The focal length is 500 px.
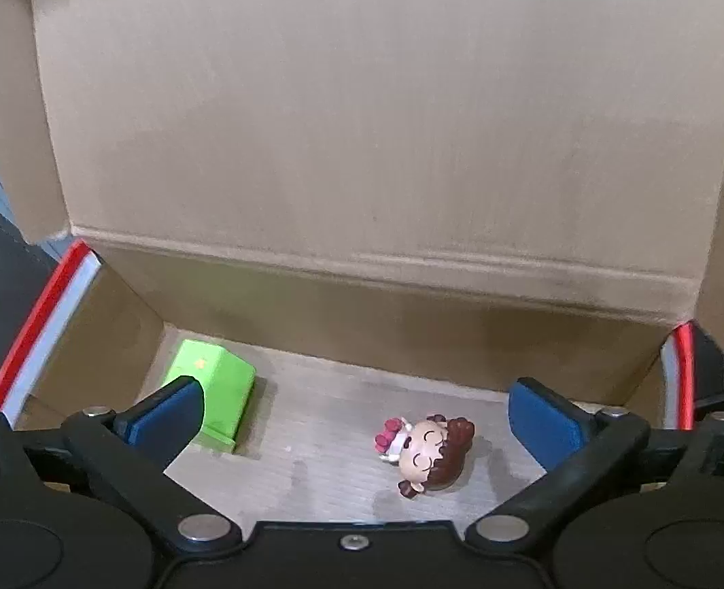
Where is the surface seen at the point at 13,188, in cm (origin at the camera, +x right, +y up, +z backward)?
(-18.9, 5.4, -22.7)

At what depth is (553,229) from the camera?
15.9 centimetres

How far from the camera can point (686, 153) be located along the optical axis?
128mm

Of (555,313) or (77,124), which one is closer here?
(555,313)

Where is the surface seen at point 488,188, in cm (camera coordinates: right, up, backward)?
(4.1, 3.4, -16.0)

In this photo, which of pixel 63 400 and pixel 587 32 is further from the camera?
pixel 63 400

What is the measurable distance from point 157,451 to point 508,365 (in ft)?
0.570

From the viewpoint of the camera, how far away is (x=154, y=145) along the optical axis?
0.205 m

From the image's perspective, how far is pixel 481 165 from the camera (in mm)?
157

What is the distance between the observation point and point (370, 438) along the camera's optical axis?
0.909 feet

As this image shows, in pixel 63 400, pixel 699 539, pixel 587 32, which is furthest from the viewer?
pixel 63 400

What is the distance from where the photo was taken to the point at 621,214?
5.79 inches

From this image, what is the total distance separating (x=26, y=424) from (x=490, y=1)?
11.54 inches

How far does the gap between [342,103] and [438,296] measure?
0.079m

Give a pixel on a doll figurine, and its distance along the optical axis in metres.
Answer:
(425, 454), 0.234 metres

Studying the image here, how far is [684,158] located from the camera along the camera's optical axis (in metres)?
0.129

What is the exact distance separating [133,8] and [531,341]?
217 mm

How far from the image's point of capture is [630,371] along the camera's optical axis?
0.201 meters
